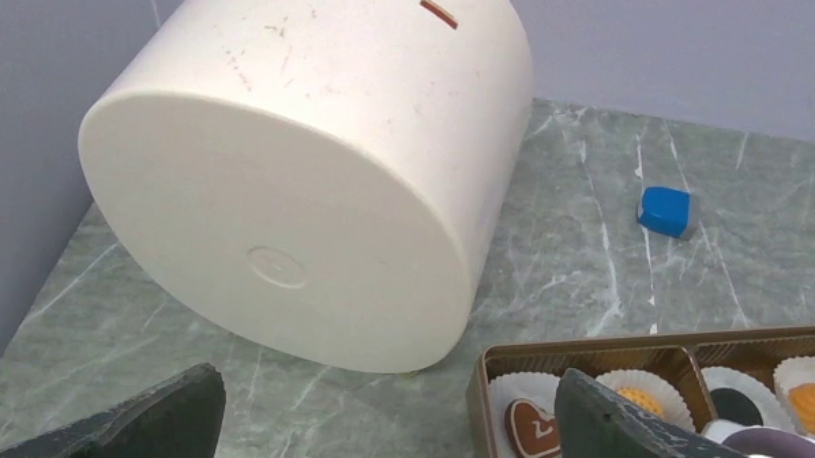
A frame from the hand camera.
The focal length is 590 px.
**Question:** Swiping the heart at (530, 430) toward the gripper: left or right, from the camera's view?
**Answer:** left

**Question:** If the image were rotated 180 degrees, which side would the brown compartmented box at (789, 337) be on, left or right?
**Answer:** left

